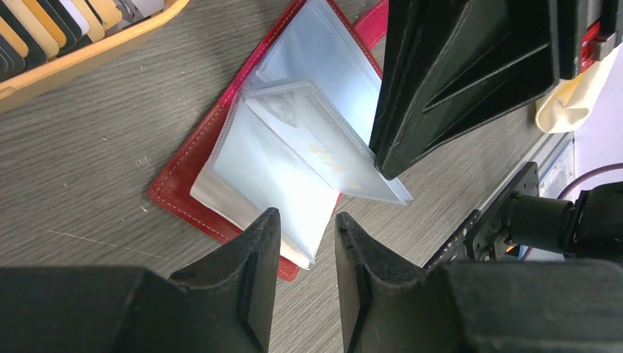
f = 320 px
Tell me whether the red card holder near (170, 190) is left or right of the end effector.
left

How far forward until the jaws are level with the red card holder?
0.009 m

